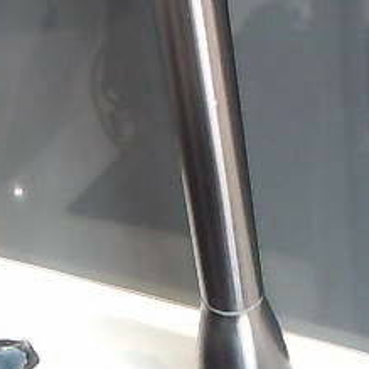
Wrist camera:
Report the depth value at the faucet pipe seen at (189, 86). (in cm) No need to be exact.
Looks like 25 centimetres.
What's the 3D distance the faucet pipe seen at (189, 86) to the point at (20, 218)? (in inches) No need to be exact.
Somewhere around 9 inches.
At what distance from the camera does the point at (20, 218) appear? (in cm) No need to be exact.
Somewhere near 46 centimetres.
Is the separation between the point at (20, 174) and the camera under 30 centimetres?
No.
